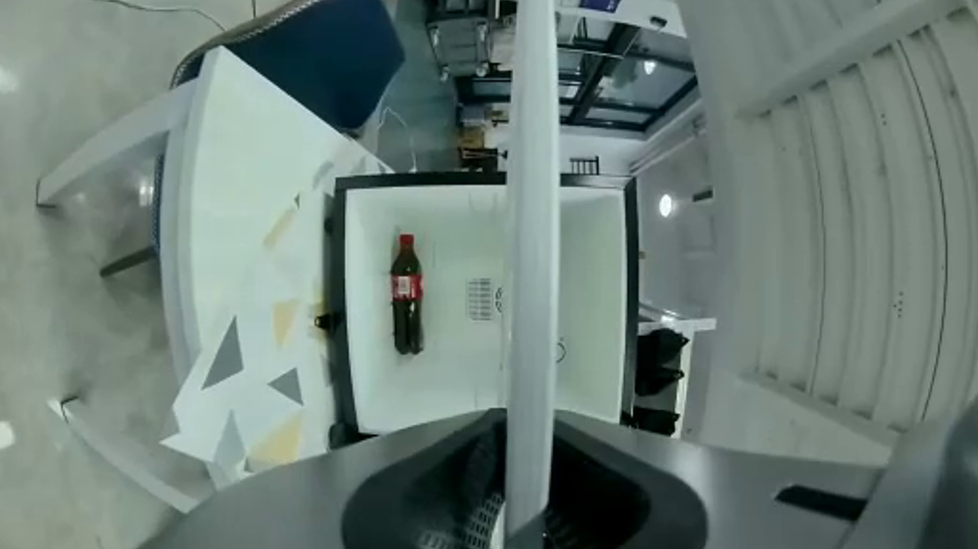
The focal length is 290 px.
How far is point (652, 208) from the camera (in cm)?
546.8
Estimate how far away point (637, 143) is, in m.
5.693
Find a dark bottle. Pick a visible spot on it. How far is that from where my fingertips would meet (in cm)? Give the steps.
Where the fingertips would meet: pixel (533, 407), depth ≈ 11.0 cm
Dark bottle: pixel (407, 269), depth ≈ 53.0 cm
Ahead = object depth − fingertip depth = 53.0 − 11.0 = 42.0 cm
Right of the fingertips ≈ -21.1 cm
Down from the fingertips ≈ -6.4 cm
Distance = √(ahead² + right² + down²) = √(42.0² + (-21.1)² + (-6.4)²) = 47.4 cm
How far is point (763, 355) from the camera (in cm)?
158.9
